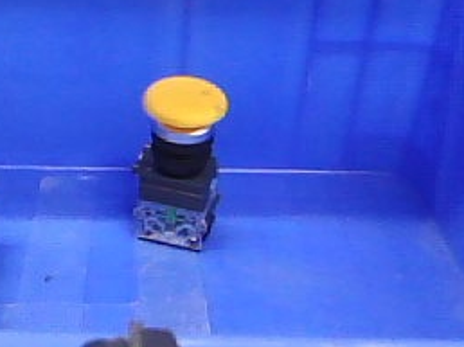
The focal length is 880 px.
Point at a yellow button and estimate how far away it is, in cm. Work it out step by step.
Location: (184, 103)
Edge pixels: (144, 103), (227, 103)
Size in pixels = 227 − 144 = 83 px
Physical size ≈ 3.6 cm
Depth = focal length × physical size ÷ size in pixels = 880 × 3.6 ÷ 83 = 38.2 cm
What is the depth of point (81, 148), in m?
0.453
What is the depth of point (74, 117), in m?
0.444
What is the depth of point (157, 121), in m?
0.376
